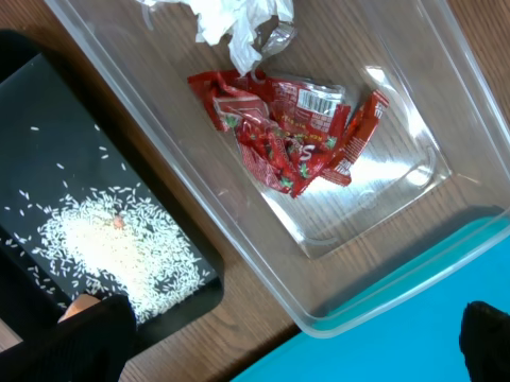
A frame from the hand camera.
Q: Gripper needs to face the white tissue @ (227,16). What's the shift across and up/down?
A: Left by 4.9 cm, then up by 7.7 cm.
Q: Gripper needs to face the black tray @ (15,97). What's the shift across and up/down?
A: Left by 24.1 cm, then up by 1.7 cm.
Q: 13 cm forward along the gripper axis — would that still leave it short of the black tray @ (15,97)? Return a boolean.
A: True
Q: Along the viewing direction, how far away is the white tissue @ (227,16)?
A: 23.9 cm.
